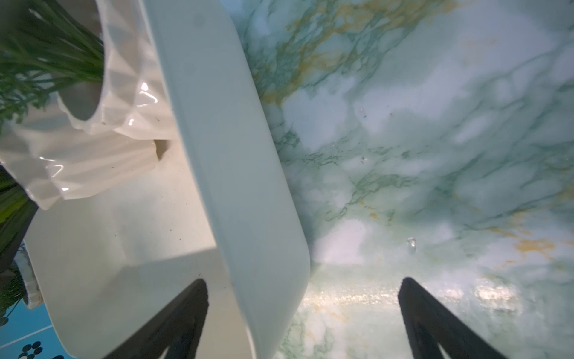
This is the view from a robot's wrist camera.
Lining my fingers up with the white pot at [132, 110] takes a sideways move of 91 millimeters left.
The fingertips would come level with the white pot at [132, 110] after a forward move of 48 millimeters.
